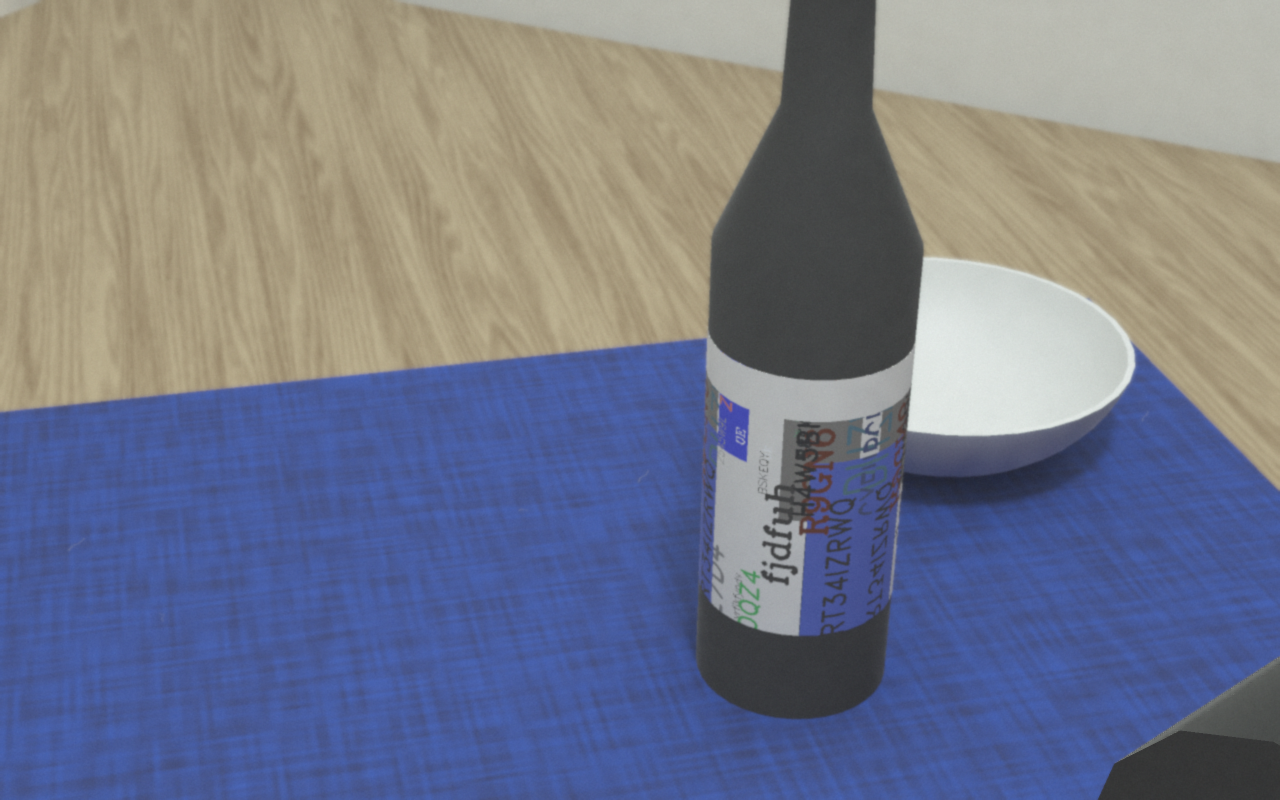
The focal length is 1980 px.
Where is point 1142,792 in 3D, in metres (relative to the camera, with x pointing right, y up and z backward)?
(0.111, -0.087, -0.438)

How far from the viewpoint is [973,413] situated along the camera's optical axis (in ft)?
3.17

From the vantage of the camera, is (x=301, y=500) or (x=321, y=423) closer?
(x=301, y=500)

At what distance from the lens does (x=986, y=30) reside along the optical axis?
3.16 metres

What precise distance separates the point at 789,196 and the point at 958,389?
0.34 meters

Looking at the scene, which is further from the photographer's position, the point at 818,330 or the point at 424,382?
the point at 424,382

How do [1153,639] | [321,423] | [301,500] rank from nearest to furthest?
1. [1153,639]
2. [301,500]
3. [321,423]

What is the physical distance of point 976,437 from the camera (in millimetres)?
859

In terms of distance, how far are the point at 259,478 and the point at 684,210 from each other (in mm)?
1976

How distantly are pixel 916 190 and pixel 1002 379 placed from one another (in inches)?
77.63

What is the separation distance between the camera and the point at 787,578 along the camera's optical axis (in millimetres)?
734

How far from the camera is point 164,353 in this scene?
2.45 m

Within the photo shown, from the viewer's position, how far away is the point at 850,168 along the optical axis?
0.67 meters

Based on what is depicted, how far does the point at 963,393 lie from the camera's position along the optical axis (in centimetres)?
98.4

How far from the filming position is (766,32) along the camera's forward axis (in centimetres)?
333.5

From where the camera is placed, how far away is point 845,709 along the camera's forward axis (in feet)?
2.53

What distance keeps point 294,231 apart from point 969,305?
188.3 centimetres

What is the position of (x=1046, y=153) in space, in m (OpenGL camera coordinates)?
(0.628, 0.381, -3.057)

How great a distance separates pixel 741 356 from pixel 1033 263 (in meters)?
2.08

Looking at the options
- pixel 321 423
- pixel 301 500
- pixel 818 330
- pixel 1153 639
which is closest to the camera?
pixel 818 330

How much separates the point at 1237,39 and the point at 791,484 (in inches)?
98.07

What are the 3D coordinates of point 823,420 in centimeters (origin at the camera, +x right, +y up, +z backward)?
(6.5, -0.7, -70.0)

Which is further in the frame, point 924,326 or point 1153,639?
point 924,326
